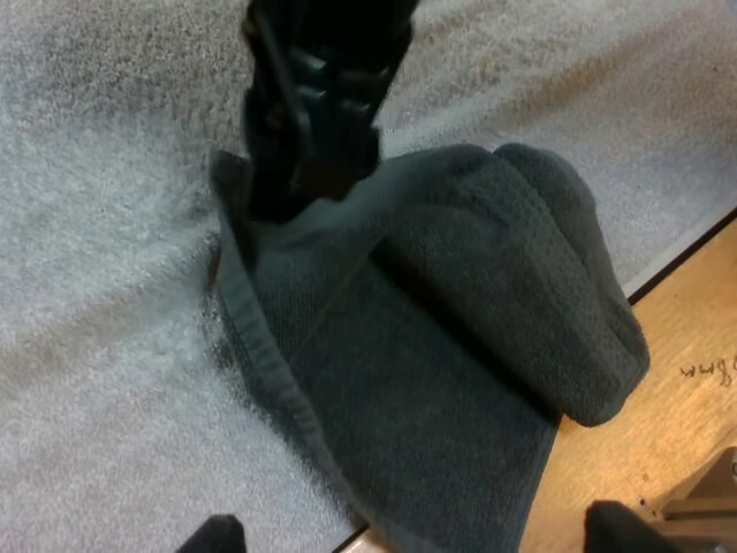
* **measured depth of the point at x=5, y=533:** 27.2 cm.
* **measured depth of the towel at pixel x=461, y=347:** 35.2 cm.
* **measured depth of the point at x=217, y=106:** 35.4 cm.
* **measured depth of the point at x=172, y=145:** 34.1 cm.
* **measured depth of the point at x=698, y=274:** 42.0 cm.
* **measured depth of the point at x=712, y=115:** 46.3 cm.
